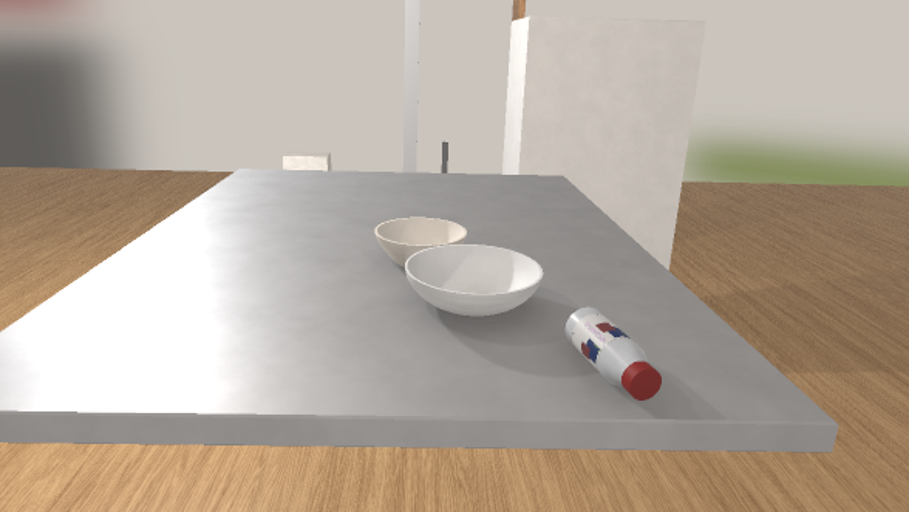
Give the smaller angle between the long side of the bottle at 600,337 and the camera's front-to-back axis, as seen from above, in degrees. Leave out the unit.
16
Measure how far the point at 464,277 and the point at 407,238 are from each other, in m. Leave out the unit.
0.15
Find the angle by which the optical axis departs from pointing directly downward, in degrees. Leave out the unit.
70
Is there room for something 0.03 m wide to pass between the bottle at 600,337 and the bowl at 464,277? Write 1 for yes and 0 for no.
1
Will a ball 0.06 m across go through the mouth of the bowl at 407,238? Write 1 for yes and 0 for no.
1
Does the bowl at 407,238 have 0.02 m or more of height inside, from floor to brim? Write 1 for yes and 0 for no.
1
